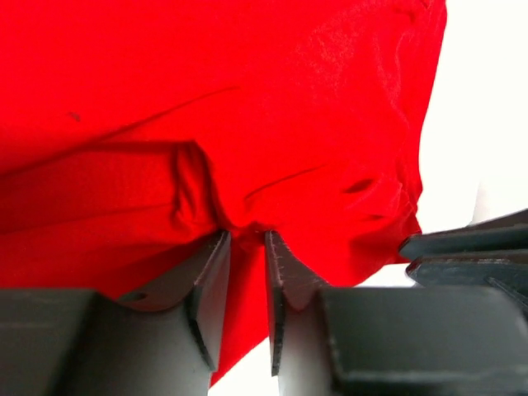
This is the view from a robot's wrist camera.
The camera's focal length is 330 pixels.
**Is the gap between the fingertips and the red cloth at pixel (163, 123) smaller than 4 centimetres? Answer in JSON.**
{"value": false}

